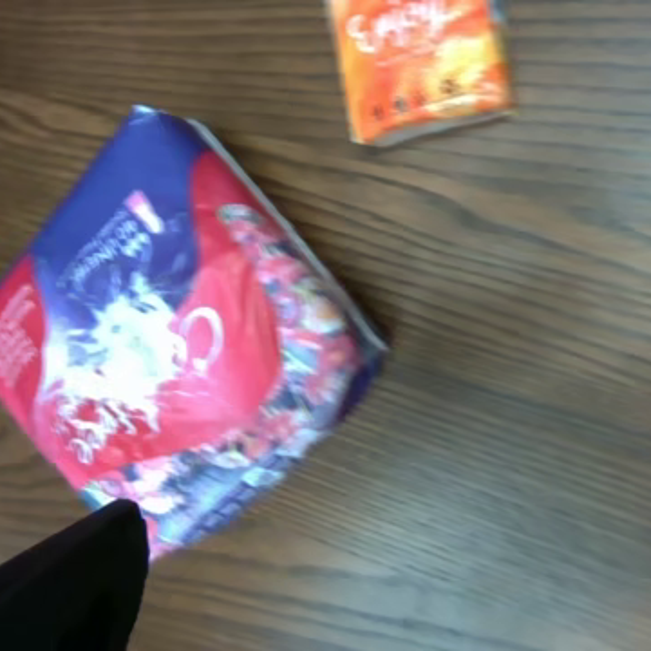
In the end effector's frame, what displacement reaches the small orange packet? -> 0.6 cm to the right, then 7.0 cm up, then 13.8 cm forward.
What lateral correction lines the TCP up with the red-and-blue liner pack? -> 7.6 cm to the left.
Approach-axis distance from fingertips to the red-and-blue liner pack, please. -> 10.1 cm.
